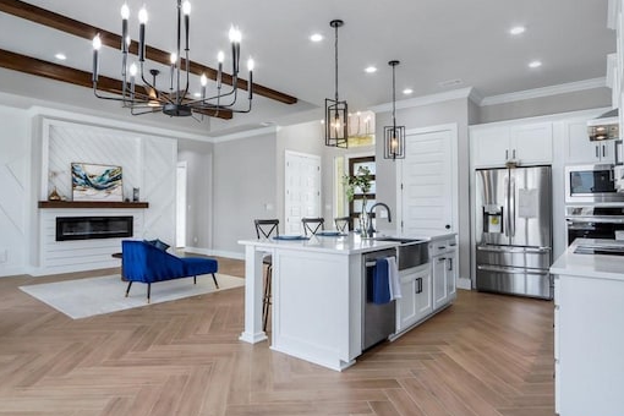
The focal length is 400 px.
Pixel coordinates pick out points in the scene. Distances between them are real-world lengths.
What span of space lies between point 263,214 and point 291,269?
510 centimetres

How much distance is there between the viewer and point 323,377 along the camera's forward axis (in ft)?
8.92

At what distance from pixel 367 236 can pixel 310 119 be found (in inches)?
162

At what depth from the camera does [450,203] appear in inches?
231

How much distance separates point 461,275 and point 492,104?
103 inches

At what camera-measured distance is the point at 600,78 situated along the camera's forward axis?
17.4ft

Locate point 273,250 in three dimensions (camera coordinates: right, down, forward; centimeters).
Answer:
(-32, 34, 322)

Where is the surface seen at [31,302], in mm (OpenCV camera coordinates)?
(-3305, 1115, 4507)

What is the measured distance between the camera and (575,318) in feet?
6.84

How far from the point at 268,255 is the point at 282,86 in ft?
9.17

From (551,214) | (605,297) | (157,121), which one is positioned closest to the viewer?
(605,297)

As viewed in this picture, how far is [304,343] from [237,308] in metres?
1.59

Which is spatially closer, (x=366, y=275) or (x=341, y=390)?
(x=341, y=390)

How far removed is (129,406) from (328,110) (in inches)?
119

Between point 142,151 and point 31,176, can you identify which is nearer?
point 31,176

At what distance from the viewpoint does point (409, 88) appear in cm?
565

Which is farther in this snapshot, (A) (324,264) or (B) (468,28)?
(B) (468,28)

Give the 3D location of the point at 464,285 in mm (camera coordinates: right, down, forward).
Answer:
(2143, 1097, 5790)

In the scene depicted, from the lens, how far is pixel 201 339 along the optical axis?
3423 millimetres

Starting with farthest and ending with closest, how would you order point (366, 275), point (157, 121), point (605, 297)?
point (157, 121)
point (366, 275)
point (605, 297)

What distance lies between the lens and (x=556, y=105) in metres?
5.71

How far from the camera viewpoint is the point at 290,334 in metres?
3.14

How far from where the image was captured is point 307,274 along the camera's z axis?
303 centimetres
